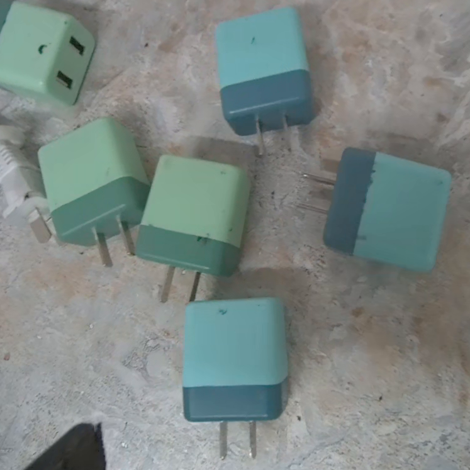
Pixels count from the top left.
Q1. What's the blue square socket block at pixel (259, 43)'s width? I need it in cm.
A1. Approx. 4.0 centimetres

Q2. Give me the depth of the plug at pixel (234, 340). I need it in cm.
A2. Approx. 17.4 centimetres

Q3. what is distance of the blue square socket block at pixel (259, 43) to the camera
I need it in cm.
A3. Approx. 19.2 centimetres

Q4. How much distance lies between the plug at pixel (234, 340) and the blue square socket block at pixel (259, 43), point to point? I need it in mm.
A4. Approx. 122 millimetres

